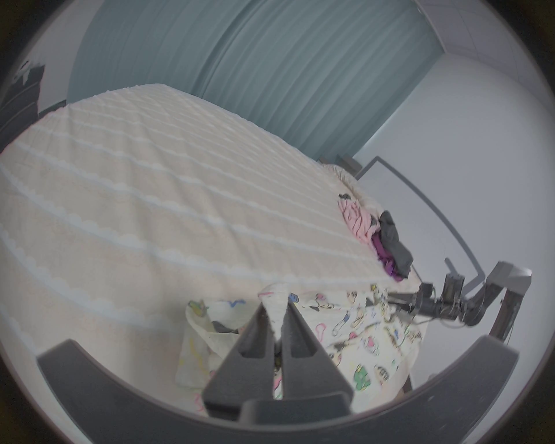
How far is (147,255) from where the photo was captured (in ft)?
0.426

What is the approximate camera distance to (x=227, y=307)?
132 mm

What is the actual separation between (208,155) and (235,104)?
3.471 feet

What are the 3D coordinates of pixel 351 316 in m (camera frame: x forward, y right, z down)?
(0.200, 0.119, 0.150)

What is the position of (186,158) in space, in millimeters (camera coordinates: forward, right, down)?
(276, -192, -136)

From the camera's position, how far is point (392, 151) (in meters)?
1.227

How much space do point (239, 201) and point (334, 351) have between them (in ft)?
0.954

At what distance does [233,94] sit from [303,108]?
61.2cm

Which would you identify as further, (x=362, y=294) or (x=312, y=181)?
(x=312, y=181)

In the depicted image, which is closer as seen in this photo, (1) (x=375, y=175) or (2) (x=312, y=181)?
(2) (x=312, y=181)

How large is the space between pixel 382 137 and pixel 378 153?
0.225 m

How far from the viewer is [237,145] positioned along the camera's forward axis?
1.588 feet

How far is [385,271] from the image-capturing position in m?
0.504

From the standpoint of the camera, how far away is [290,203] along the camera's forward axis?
405 millimetres

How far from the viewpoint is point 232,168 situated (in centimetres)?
35.6

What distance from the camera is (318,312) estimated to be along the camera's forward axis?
0.174 meters

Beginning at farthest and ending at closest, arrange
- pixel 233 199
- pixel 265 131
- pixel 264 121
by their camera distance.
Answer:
pixel 264 121
pixel 265 131
pixel 233 199

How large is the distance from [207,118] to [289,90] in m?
0.916

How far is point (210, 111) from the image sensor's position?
615 millimetres

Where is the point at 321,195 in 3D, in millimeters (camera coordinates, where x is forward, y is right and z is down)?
(626, 194, -114)

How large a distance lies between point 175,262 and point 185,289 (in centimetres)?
3.4

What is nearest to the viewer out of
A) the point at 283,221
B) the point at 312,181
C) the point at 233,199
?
the point at 233,199

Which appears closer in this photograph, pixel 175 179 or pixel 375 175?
pixel 175 179
